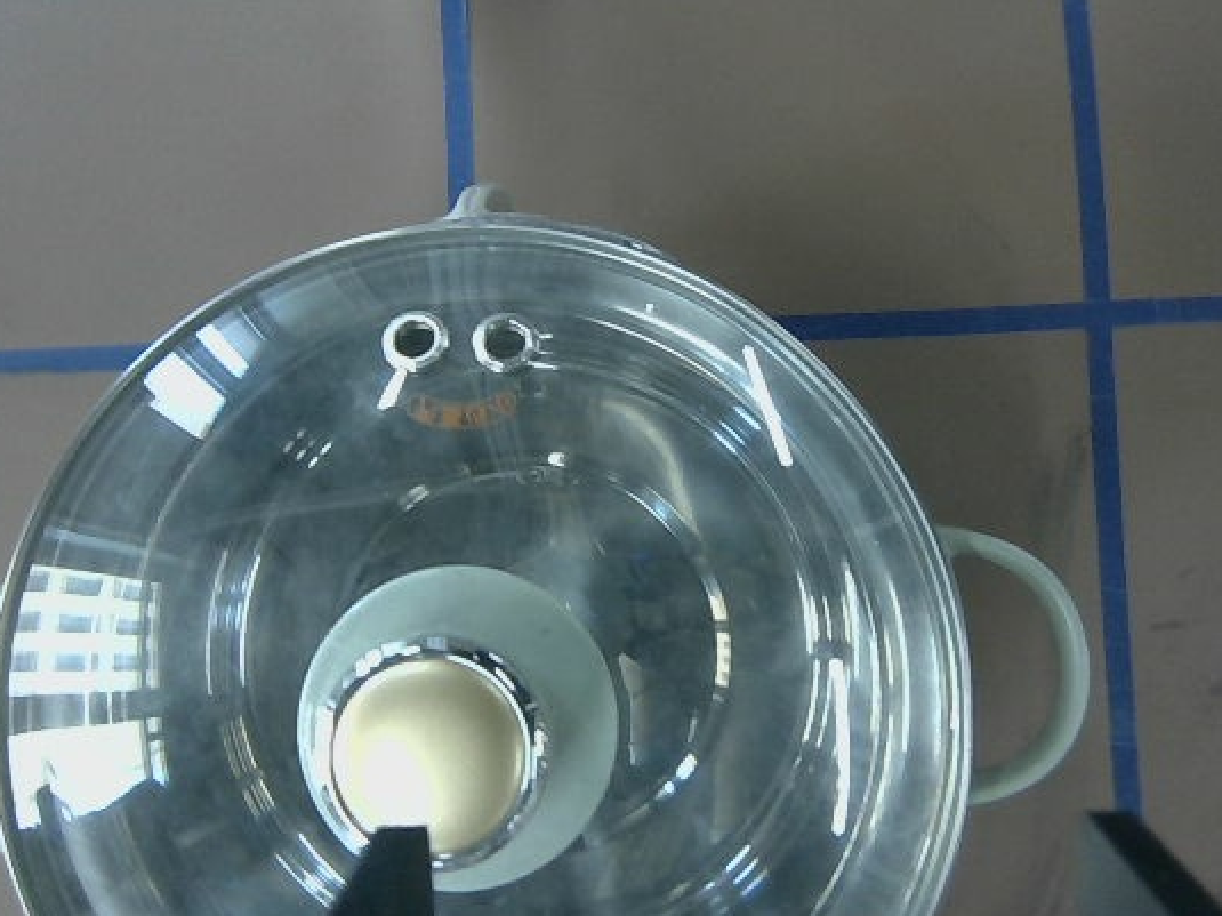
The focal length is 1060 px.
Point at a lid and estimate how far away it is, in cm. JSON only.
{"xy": [579, 668], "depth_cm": 22.8}
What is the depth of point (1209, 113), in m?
0.404
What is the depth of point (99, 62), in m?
0.405
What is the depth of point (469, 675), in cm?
20.2
